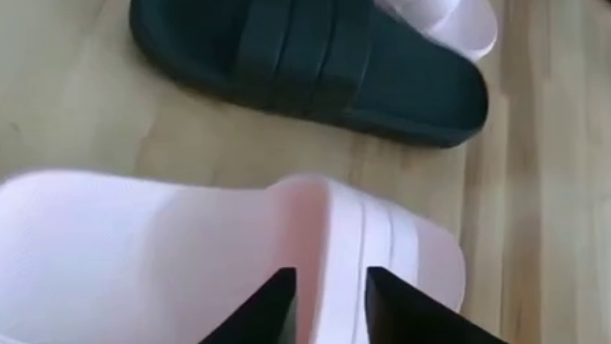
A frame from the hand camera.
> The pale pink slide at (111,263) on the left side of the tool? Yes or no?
yes
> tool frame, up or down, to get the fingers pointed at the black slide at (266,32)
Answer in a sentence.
To aim directly at the black slide at (266,32), the end effector must shift, in its own frame, up.
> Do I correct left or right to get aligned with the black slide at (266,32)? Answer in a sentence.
The black slide at (266,32) is positioned to the gripper's left.
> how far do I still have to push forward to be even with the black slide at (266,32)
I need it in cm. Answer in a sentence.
Along where the gripper points, the separation between its tips and the black slide at (266,32) is 14.7 centimetres.
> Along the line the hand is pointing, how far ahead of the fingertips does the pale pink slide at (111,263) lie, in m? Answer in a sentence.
Looking down the gripper's axis, the fingertips are behind the pale pink slide at (111,263) by 0.069 metres.
